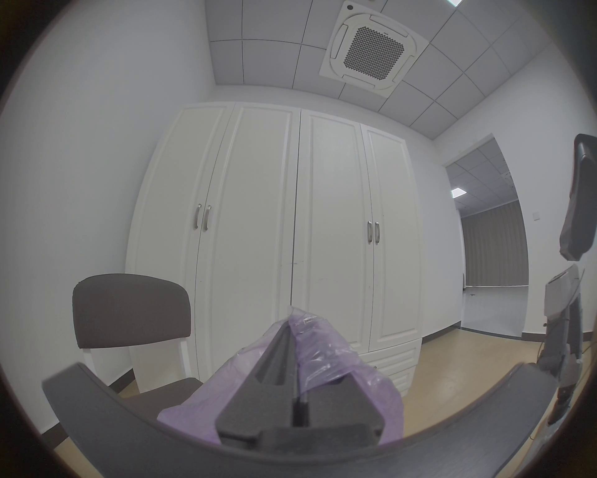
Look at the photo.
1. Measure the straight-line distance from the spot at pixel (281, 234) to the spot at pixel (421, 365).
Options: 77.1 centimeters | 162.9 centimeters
162.9 centimeters
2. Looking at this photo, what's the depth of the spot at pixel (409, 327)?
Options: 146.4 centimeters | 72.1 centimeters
72.1 centimeters
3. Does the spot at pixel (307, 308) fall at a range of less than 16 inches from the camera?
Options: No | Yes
No
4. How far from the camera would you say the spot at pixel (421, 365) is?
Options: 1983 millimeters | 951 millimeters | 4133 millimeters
951 millimeters
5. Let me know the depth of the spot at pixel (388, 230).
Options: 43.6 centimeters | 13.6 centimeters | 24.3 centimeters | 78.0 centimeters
78.0 centimeters
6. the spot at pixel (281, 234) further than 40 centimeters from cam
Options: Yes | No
Yes
